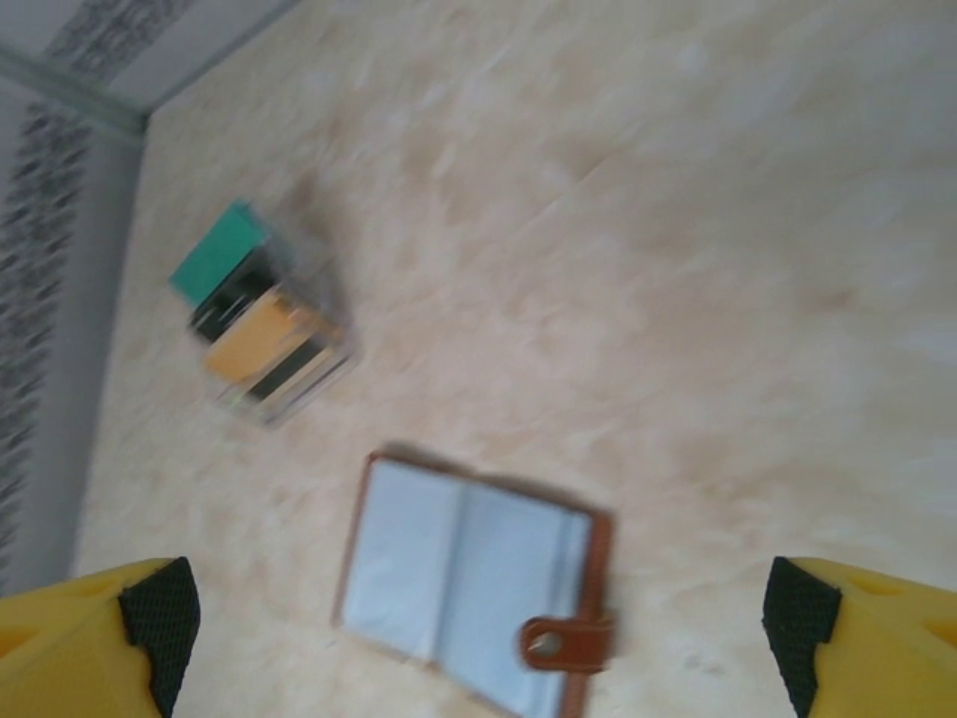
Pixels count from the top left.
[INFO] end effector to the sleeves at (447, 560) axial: 16 cm
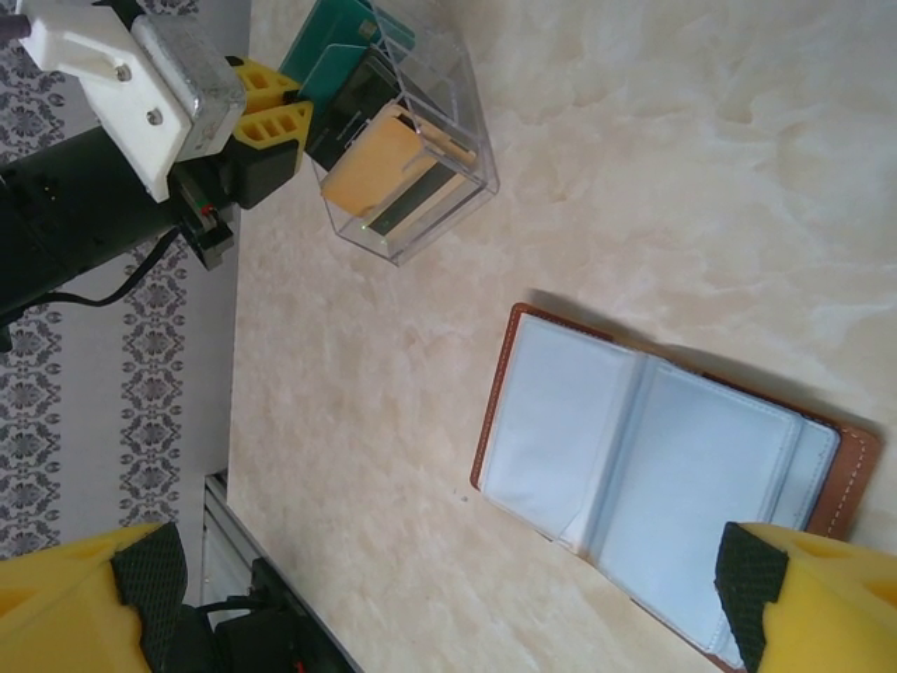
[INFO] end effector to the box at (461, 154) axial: 25 cm
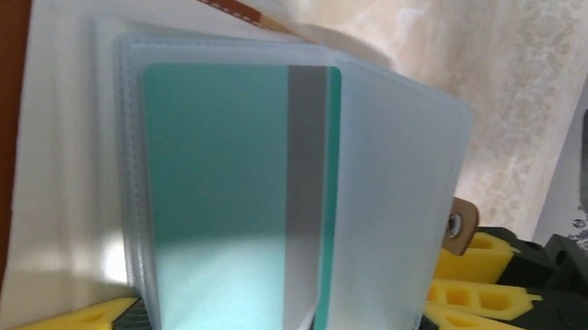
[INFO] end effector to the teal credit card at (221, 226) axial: 1 cm
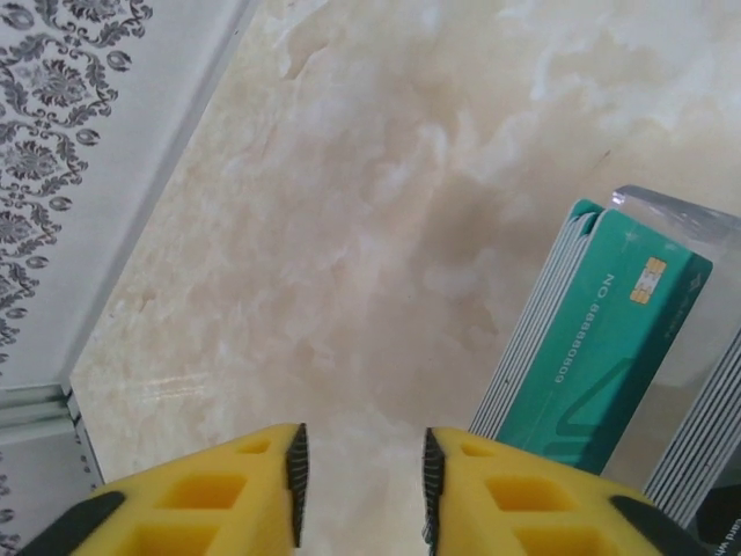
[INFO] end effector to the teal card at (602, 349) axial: 2 cm
